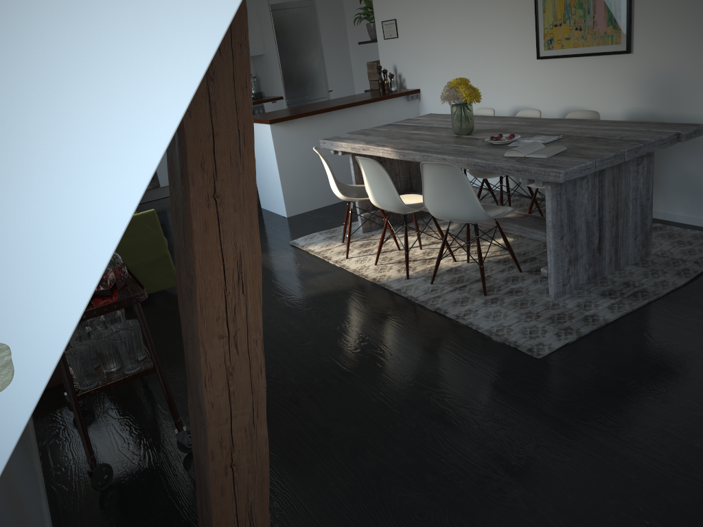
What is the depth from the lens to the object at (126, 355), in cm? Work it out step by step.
Opposite edges: (120, 331), (136, 371)
Physical size across the line of sight ≈ 16.8 cm
Size in pixels = √((136 - 120)² + (371 - 331)²) = 43 px
Focal length ≈ 610 px
Depth = focal length · physical size / size in pixels = 610 · 16.8 / 43 = 238.3 cm
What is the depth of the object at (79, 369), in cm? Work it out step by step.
Opposite edges: (77, 344), (86, 390)
Physical size across the line of sight ≈ 17.6 cm
Size in pixels = √((86 - 77)² + (390 - 344)²) = 47 px
Depth = focal length · physical size / size in pixels = 610 · 17.6 / 47 = 228.4 cm
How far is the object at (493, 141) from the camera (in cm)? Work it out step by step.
Opposite edges: (484, 140), (505, 141)
Physical size across the line of sight ≈ 12.6 cm
Size in pixels = √((505 - 484)² + (141 - 140)²) = 21 px
Depth = focal length · physical size / size in pixels = 610 · 12.6 / 21 = 366.0 cm
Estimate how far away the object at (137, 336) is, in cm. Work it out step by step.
Opposite edges: (126, 320), (141, 360)
Physical size across the line of sight ≈ 17.3 cm
Size in pixels = √((141 - 126)² + (360 - 320)²) = 43 px
Depth = focal length · physical size / size in pixels = 610 · 17.3 / 43 = 245.4 cm
